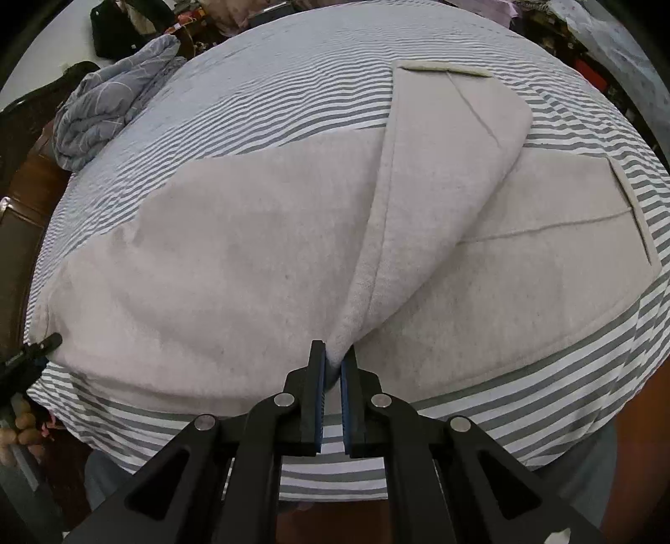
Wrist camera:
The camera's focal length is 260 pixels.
is the spot at [220, 242] closer than 7.3 centimetres to the camera
1: No
2: Yes
1
Give me the depth of the spot at [309, 159].
1: 18.5 centimetres
2: 4.4 centimetres
3: 11.5 centimetres
4: 7.1 centimetres
1
In this picture, how far from the camera is the spot at [525, 135]?
1: 7.8 centimetres
2: 15.2 centimetres
3: 29.8 centimetres
2
What distance separates the spot at [395, 251] from the camera?
1: 51.9 centimetres
2: 102.1 centimetres
3: 26.4 centimetres
4: 13.4 centimetres
4
Compute the depth of the spot at [286, 117] in camera coordinates.
1: 15.9 centimetres
2: 23.6 centimetres
2
Looking at this photo, what's the depth of the spot at [329, 248]?
1: 31.0 centimetres
2: 4.0 centimetres
3: 15.6 centimetres
4: 7.9 centimetres
3
